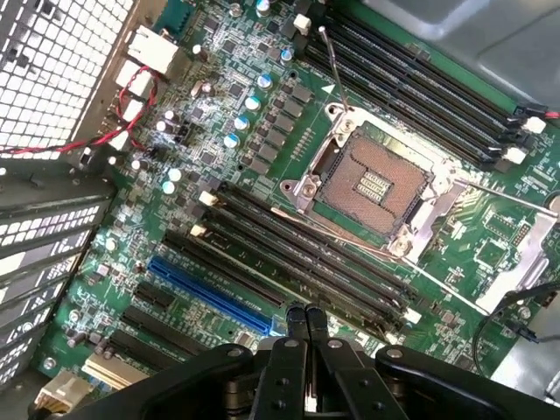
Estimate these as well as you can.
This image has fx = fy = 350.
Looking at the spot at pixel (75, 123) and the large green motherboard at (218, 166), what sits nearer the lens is the spot at pixel (75, 123).
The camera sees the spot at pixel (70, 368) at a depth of 24 cm.
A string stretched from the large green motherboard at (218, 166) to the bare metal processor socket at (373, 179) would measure 10 cm.
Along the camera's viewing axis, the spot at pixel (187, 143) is 22 cm out.
